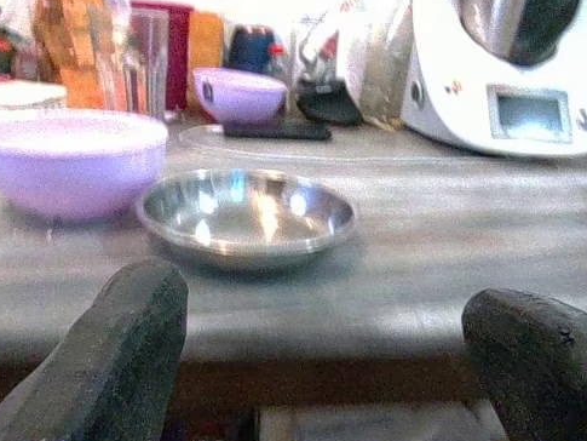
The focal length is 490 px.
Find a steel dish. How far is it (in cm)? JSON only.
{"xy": [246, 212], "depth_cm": 37.9}
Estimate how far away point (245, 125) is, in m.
0.70
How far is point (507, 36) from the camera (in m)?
0.67
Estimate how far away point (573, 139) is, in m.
0.66
